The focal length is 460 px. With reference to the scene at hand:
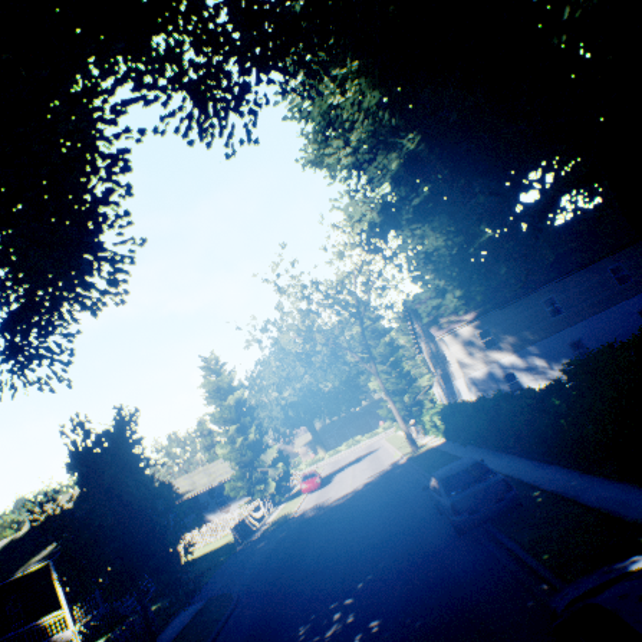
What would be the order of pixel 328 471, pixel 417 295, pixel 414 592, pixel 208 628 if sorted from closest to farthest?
pixel 414 592 → pixel 208 628 → pixel 417 295 → pixel 328 471

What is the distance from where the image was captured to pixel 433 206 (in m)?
29.5

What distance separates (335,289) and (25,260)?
923 inches

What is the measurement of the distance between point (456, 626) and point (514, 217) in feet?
70.8

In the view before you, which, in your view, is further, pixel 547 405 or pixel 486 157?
pixel 486 157

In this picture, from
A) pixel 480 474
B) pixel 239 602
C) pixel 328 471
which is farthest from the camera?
pixel 328 471

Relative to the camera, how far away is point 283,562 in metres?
19.2

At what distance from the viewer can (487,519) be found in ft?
40.9

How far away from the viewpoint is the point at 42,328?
1749 cm

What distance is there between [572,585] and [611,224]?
38.2 m

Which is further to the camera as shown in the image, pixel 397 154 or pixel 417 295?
pixel 417 295

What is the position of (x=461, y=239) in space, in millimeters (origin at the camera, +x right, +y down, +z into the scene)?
(7487, -4355, 26321)

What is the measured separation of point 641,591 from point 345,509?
72.4 ft

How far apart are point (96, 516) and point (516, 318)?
103ft

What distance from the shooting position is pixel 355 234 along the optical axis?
32.9 meters

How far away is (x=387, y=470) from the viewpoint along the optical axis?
108ft

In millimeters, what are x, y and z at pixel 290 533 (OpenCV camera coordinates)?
(-1741, 11987, 25072)

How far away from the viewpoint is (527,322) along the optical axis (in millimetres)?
34836

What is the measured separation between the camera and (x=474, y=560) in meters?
11.2

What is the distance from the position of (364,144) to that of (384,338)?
29161 millimetres

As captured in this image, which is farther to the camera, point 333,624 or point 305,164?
point 305,164

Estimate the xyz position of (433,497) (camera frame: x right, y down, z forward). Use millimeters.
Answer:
(3597, 5795, 15121)

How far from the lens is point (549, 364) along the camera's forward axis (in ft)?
112
